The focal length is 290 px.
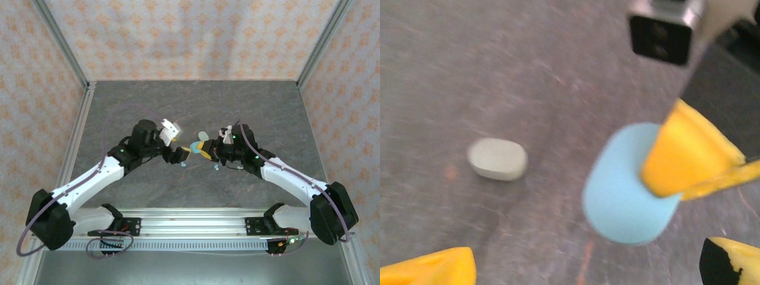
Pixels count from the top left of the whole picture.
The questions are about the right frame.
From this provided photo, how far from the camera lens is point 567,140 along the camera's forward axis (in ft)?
1.165

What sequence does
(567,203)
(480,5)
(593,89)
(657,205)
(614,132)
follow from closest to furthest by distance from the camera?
(657,205), (567,203), (614,132), (593,89), (480,5)

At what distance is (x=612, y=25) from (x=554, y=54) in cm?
13.9

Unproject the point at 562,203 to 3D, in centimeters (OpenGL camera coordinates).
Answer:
(-0.8, -6.6, -30.7)

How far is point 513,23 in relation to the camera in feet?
1.576

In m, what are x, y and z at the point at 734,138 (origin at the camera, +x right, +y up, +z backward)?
(0.063, 0.002, -0.106)

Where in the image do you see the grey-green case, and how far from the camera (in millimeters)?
[498,160], 301 millimeters

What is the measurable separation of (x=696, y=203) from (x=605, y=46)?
28.6cm

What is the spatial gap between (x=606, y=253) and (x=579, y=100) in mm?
206

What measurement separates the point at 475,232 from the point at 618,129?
0.209 m

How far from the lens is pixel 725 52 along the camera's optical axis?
120 mm

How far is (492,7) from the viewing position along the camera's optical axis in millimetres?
501

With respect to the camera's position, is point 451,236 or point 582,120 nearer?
point 451,236

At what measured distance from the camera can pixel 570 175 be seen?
12.89 inches

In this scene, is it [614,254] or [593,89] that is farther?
[593,89]

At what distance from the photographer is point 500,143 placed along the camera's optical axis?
0.314 m

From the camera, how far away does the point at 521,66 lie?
1.387 ft

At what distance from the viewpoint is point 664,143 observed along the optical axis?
11.7cm
